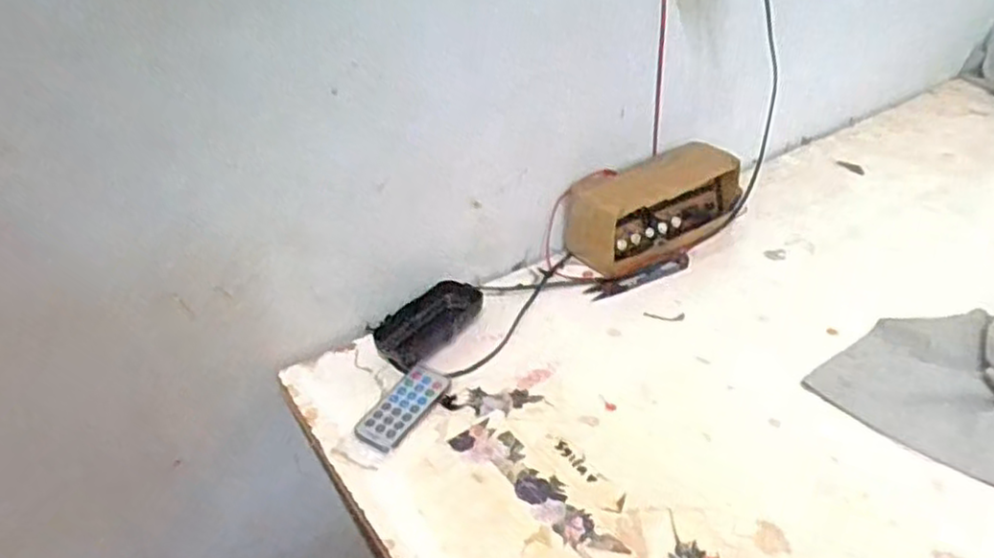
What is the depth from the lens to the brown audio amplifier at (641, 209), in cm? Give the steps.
Edge pixels: (562, 240), (739, 181)
Real size across the view ~ 19.5 cm
Size in pixels = sqrt((739 - 562)**2 + (240 - 181)**2) = 187 px
Focal length ~ 730 px
Distance = focal length * real size / size in pixels = 730 * 19.5 / 187 = 76.1 cm
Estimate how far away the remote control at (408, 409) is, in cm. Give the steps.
Edge pixels: (437, 372), (368, 444)
Real size across the view ~ 8.2 cm
Size in pixels = sqrt((437 - 368)**2 + (444 - 372)**2) = 100 px
Distance = focal length * real size / size in pixels = 730 * 8.2 / 100 = 59.9 cm
